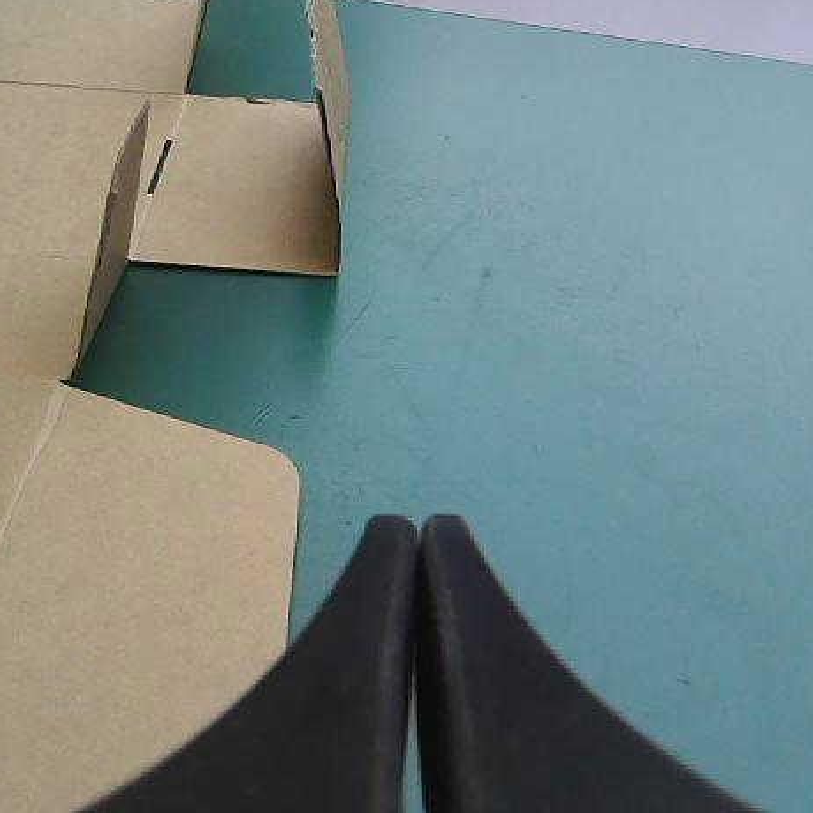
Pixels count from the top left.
The off-center distance of the box at [161, 548] from the gripper centerline is 8.9 centimeters left.
In the gripper's forward direction, the gap from the tips to the box at [161, 548] measures 16.3 centimeters.
